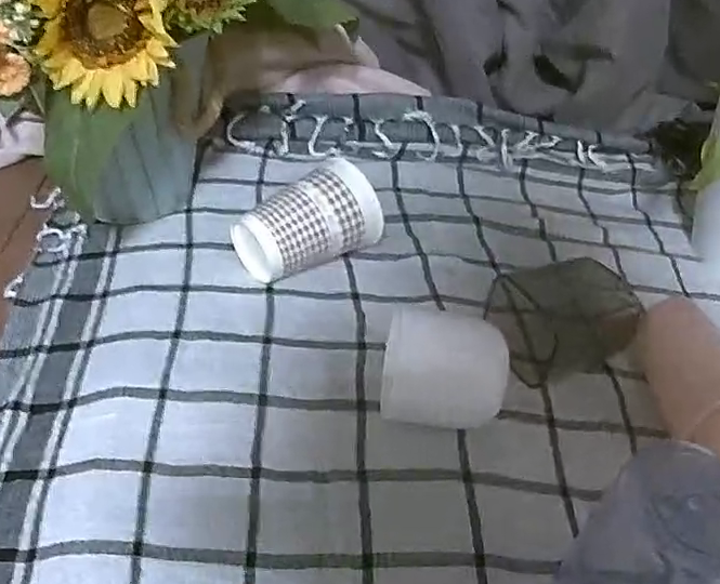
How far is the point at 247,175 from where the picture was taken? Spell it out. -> twenty-four inches
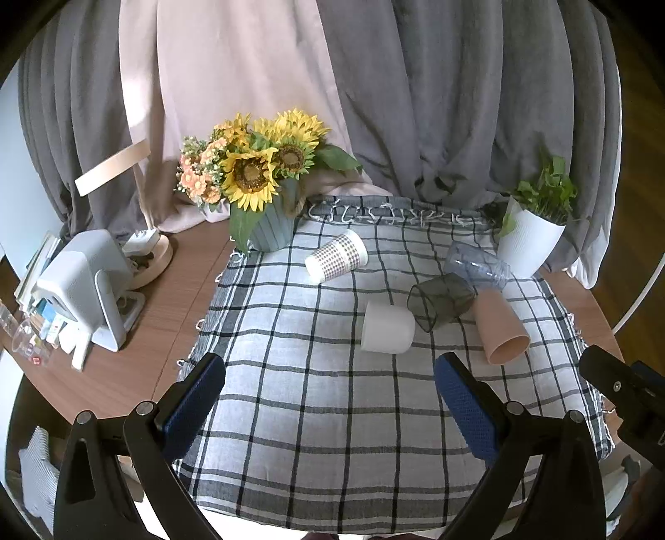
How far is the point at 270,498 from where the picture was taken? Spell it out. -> eight inches
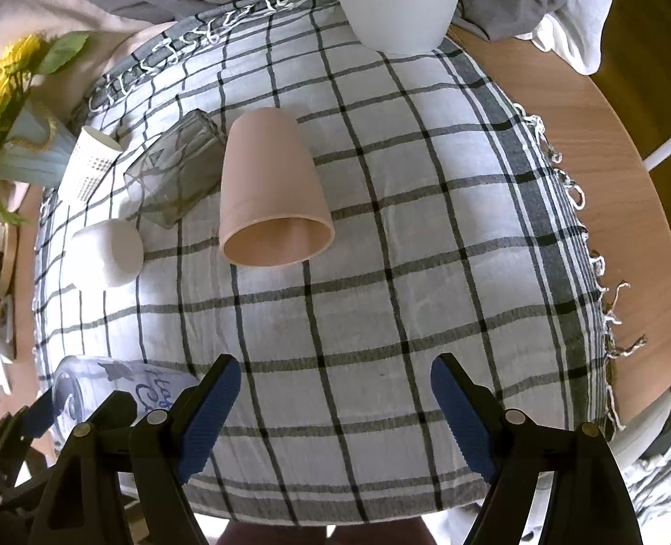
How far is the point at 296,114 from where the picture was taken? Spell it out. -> ten inches
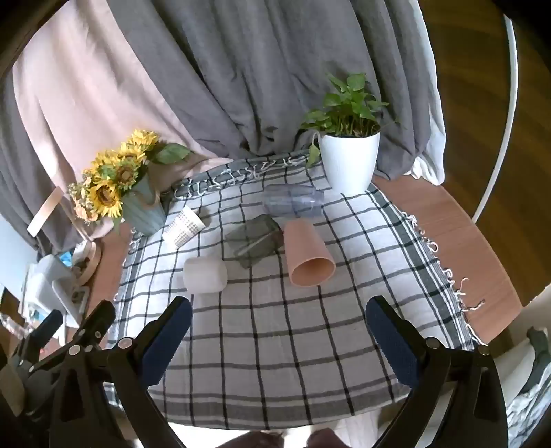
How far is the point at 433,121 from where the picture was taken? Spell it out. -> fourteen inches
